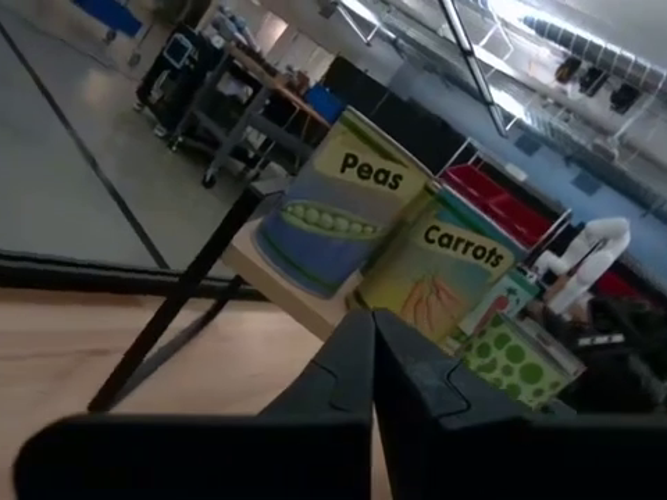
What's the camera's distance to the point at (47, 46)? (Unit: meters)
=> 4.0 m.
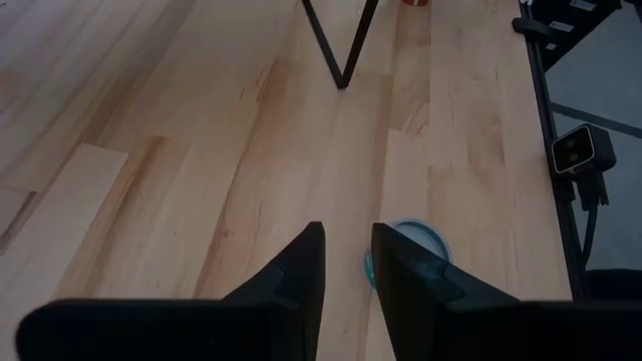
What's the camera's distance to the point at (119, 108)? (Unit: meters)
=> 0.3 m.
